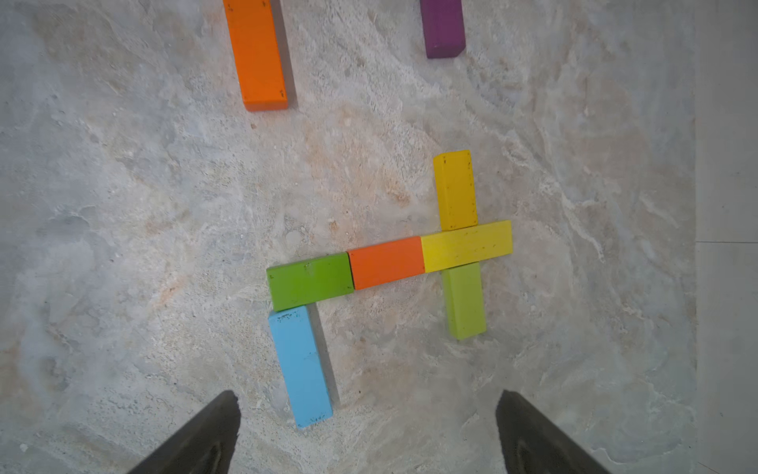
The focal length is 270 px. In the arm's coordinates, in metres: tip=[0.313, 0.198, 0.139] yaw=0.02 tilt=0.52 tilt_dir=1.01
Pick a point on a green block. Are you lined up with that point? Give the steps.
Green block: at (306, 282)
Going straight down, the gripper lands at: (321, 310)
Offset right in the picture ≈ -0.014 m
Offset up in the picture ≈ 0.024 m
Picture right, in the arm's axes = (cos(yaw), sin(yaw)) = (cos(0.02), sin(0.02)) = (1.000, 0.020)
Picture up, in the arm's axes = (-sin(yaw), cos(yaw)) = (-0.020, 1.000)
Move = offset right × picture right + offset up × picture up = -0.014 × (1.000, 0.020) + 0.024 × (-0.020, 1.000) = (-0.014, 0.024) m
Goal = tip + move = (0.313, 0.198) + (-0.014, 0.024) = (0.299, 0.222) m
Length of the move = √((-0.014)² + 0.024²) = 0.028 m
Lined up (within 0.02 m)? 0.028 ≥ 0.02, so no
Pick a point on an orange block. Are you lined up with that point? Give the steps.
Orange block: at (388, 262)
Going straight down, the gripper lands at: (321, 310)
Offset right in the picture ≈ 0.050 m
Offset up in the picture ≈ 0.038 m
Picture right, in the arm's axes = (cos(yaw), sin(yaw)) = (cos(0.02), sin(0.02)) = (1.000, 0.020)
Picture up, in the arm's axes = (-sin(yaw), cos(yaw)) = (-0.020, 1.000)
Move = offset right × picture right + offset up × picture up = 0.050 × (1.000, 0.020) + 0.038 × (-0.020, 1.000) = (0.049, 0.039) m
Goal = tip + move = (0.313, 0.198) + (0.049, 0.039) = (0.362, 0.237) m
Length of the move = √(0.049² + 0.039²) = 0.063 m
Lined up (within 0.02 m)? 0.063 ≥ 0.02, so no
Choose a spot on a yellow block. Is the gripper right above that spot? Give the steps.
Yellow block: at (451, 249)
Going straight down, the gripper lands at: (321, 310)
Offset right in the picture ≈ 0.110 m
Offset up in the picture ≈ 0.047 m
Picture right, in the arm's axes = (cos(yaw), sin(yaw)) = (cos(0.02), sin(0.02)) = (1.000, 0.020)
Picture up, in the arm's axes = (-sin(yaw), cos(yaw)) = (-0.020, 1.000)
Move = offset right × picture right + offset up × picture up = 0.110 × (1.000, 0.020) + 0.047 × (-0.020, 1.000) = (0.109, 0.049) m
Goal = tip + move = (0.313, 0.198) + (0.109, 0.049) = (0.422, 0.247) m
Length of the move = √(0.109² + 0.049²) = 0.120 m
Lined up (within 0.02 m)? 0.120 ≥ 0.02, so no
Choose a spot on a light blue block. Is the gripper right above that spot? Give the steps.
Light blue block: at (298, 359)
Going straight down, the gripper lands at: (321, 310)
Offset right in the picture ≈ -0.020 m
Offset up in the picture ≈ -0.031 m
Picture right, in the arm's axes = (cos(yaw), sin(yaw)) = (cos(0.02), sin(0.02)) = (1.000, 0.020)
Picture up, in the arm's axes = (-sin(yaw), cos(yaw)) = (-0.020, 1.000)
Move = offset right × picture right + offset up × picture up = -0.020 × (1.000, 0.020) + (-0.031) × (-0.020, 1.000) = (-0.019, -0.031) m
Goal = tip + move = (0.313, 0.198) + (-0.019, -0.031) = (0.294, 0.167) m
Length of the move = √((-0.019)² + (-0.031)²) = 0.036 m
Lined up (within 0.02 m)? 0.036 ≥ 0.02, so no
